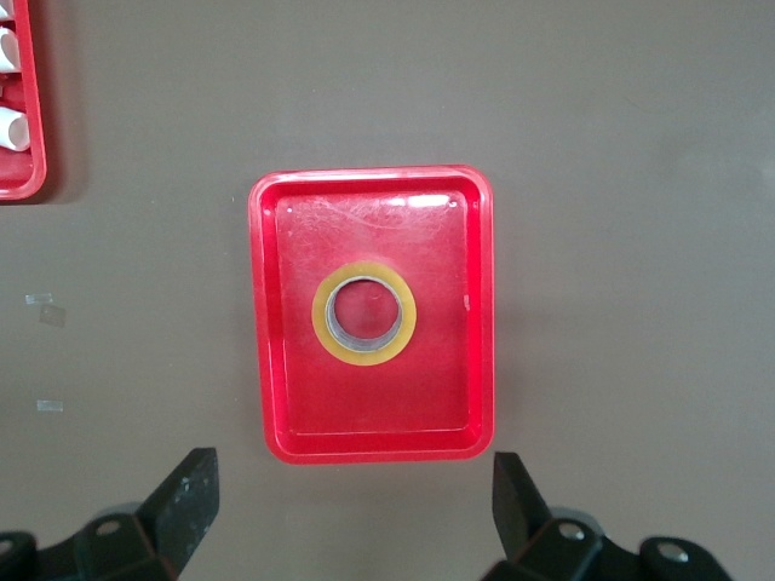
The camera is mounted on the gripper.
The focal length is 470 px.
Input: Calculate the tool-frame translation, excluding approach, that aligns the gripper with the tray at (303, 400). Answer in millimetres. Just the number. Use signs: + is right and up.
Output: -90, -115
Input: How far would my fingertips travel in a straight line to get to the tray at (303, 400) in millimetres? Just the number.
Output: 414
